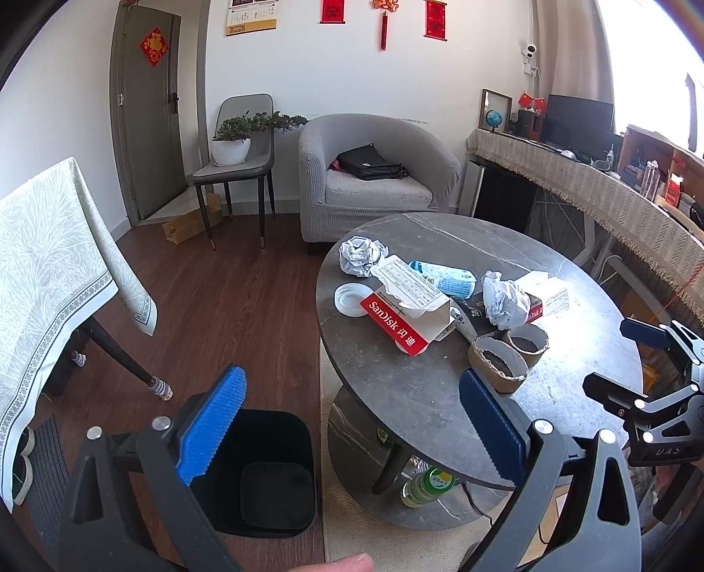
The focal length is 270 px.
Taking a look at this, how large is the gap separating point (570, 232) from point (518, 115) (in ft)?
2.79

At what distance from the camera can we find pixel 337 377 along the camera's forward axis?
0.79 meters

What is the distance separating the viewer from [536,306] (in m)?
0.23

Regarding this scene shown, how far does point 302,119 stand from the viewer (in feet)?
4.07

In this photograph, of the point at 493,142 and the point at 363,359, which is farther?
the point at 493,142

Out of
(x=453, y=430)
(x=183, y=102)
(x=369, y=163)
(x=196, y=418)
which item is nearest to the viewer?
(x=196, y=418)

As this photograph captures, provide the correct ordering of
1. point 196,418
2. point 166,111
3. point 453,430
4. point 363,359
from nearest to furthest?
point 196,418 < point 453,430 < point 363,359 < point 166,111

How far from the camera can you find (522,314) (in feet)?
0.68

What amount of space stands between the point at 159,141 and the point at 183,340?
2087mm

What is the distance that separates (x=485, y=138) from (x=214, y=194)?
5.834 feet

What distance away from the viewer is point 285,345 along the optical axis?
881mm

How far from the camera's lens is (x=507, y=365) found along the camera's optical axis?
0.660 feet

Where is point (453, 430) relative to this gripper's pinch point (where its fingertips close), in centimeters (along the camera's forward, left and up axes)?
(3.7, -7.6, -6.7)

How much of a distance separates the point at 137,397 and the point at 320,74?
1.80m

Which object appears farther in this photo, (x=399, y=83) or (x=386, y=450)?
(x=399, y=83)

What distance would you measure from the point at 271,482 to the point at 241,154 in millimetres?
1414

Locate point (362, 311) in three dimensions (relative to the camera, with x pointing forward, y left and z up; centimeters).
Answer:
(26.3, -1.3, -1.9)

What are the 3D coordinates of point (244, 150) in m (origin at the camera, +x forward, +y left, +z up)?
(1.198, 0.550, 0.735)

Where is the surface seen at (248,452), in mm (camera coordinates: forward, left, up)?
(513, 234, -373)

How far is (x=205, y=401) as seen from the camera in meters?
0.08

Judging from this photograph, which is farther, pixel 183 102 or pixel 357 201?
pixel 183 102

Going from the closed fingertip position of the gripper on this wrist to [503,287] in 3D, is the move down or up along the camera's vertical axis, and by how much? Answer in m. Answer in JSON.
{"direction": "up", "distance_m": 0.038}

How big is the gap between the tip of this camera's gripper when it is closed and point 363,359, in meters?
0.09

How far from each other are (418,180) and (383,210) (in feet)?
1.00

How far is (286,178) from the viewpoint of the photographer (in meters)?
1.59

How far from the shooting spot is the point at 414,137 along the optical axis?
1216mm

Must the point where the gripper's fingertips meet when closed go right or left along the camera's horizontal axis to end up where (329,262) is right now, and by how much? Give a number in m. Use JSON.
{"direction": "left", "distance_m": 0.024}
